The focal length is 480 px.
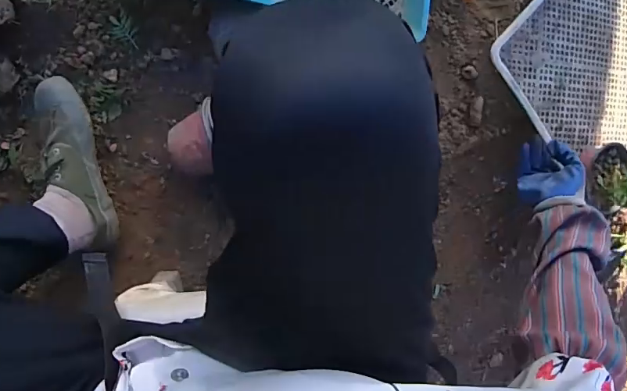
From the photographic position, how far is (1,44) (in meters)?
0.521

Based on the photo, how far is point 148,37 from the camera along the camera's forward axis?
1.880ft

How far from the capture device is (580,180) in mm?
536

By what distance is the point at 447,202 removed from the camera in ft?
2.209

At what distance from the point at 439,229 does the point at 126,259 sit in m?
0.452

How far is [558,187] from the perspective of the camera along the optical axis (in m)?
0.538

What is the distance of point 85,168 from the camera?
0.561 meters

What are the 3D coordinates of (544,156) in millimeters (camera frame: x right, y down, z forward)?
(321, -42, 606)

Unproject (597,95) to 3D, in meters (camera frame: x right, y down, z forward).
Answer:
(0.452, -0.133, 0.644)

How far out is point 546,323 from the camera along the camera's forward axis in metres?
0.416

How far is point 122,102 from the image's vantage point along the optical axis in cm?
60.0

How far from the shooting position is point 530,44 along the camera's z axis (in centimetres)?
59.8

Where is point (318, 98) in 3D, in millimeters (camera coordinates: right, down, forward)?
(2, -42, 207)
